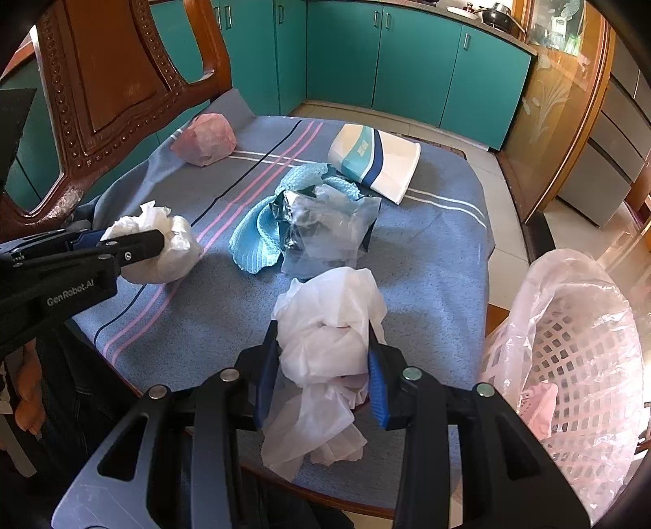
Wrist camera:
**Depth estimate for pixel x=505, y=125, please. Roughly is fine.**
102 cm

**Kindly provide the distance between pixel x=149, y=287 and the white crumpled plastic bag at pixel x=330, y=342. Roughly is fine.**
17 cm

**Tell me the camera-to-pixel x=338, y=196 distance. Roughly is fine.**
17 cm

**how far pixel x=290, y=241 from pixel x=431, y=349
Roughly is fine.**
12 cm

